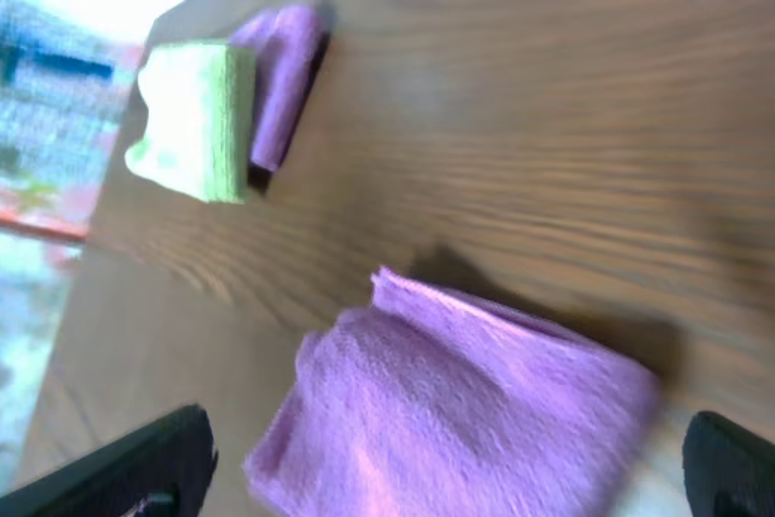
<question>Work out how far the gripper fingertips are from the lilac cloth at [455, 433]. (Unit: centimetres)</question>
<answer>~8.4 cm</answer>
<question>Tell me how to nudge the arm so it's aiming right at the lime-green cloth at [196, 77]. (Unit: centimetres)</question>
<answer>18.3 cm left, 5.1 cm up</answer>
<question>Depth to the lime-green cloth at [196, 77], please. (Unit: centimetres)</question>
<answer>~35.3 cm</answer>
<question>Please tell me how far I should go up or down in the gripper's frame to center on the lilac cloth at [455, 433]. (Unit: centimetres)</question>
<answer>5.6 cm down</answer>
